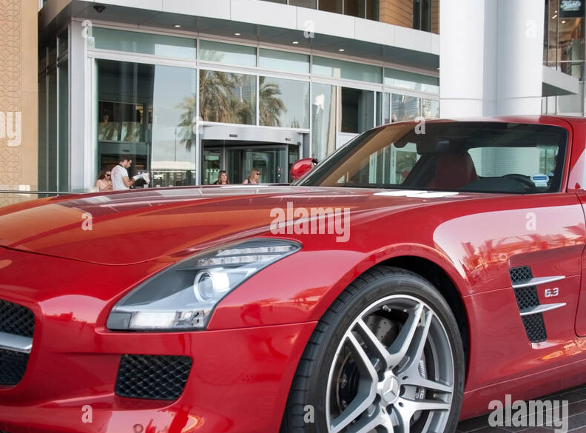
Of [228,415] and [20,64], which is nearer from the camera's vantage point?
[228,415]

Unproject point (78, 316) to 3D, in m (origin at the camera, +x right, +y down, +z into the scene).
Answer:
(-0.60, 0.28, 2.23)

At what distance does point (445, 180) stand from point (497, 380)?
1.10 meters

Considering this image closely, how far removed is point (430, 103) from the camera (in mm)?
22331

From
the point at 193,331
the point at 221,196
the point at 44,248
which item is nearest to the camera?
the point at 193,331

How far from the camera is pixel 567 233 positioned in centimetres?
331

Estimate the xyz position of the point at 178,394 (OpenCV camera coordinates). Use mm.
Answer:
(-317, 493, 2196)

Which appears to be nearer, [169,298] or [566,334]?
[169,298]

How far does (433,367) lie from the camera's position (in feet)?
9.24

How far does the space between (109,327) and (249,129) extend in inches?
622

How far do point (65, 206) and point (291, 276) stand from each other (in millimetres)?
1193

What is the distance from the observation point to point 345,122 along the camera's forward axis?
20.0 metres

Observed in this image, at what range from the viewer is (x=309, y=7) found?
21.4 m

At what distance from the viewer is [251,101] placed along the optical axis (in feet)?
59.6

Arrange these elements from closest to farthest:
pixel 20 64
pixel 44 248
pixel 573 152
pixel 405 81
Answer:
1. pixel 44 248
2. pixel 573 152
3. pixel 20 64
4. pixel 405 81

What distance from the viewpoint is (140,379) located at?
2.21 m

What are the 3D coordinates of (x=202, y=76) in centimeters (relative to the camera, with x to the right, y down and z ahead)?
(-194, -299, 1731)

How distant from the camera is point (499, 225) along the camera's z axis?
10.0 ft

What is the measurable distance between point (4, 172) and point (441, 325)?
48.6ft

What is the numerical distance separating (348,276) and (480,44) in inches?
287

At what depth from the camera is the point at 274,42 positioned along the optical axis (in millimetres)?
18441

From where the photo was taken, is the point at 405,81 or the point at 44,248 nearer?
the point at 44,248

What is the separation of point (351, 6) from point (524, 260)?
2034 centimetres
